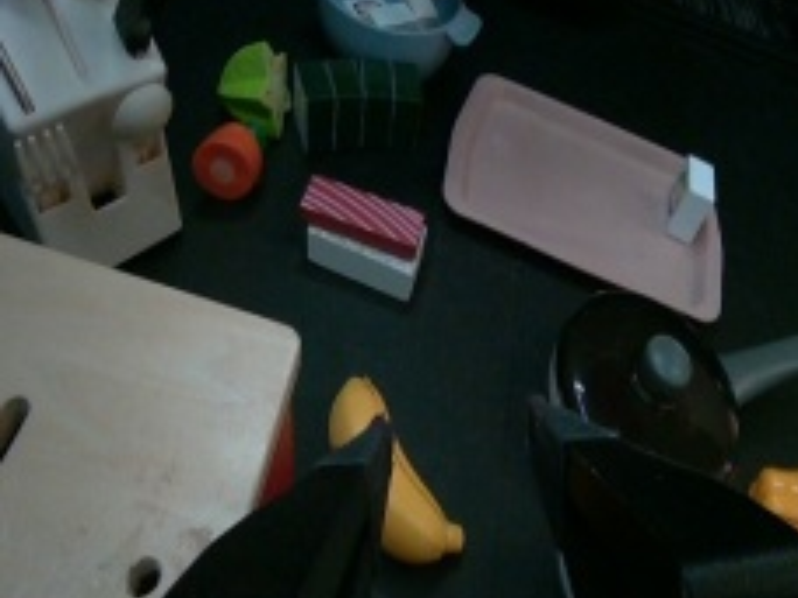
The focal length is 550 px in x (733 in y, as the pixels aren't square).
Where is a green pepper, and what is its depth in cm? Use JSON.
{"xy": [253, 82], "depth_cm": 38.9}
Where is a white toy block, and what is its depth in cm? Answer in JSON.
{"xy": [82, 110], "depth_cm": 25.7}
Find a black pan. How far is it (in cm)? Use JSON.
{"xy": [656, 389], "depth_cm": 28.6}
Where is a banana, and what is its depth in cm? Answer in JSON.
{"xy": [407, 487], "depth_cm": 26.8}
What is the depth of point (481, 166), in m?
0.434
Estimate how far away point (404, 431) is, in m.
0.314
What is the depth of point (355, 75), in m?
0.393
